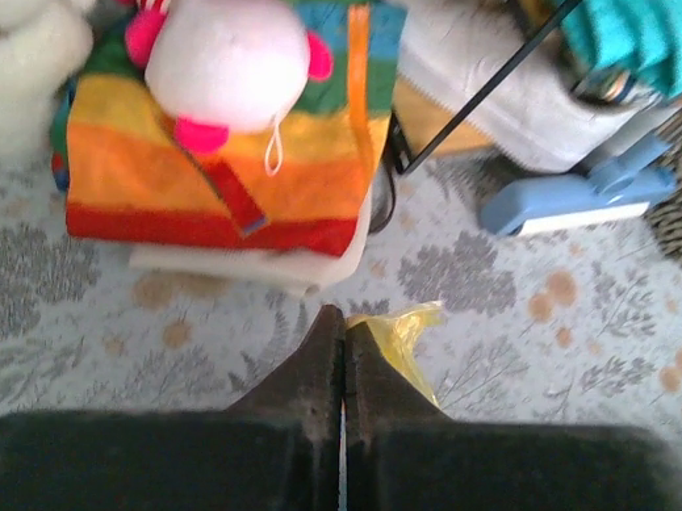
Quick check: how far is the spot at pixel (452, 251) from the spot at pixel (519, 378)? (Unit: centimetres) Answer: 14.3 cm
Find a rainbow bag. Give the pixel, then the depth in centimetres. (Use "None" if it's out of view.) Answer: (284, 196), 41.3 cm
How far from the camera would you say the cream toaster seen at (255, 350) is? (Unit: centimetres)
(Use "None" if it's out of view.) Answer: None
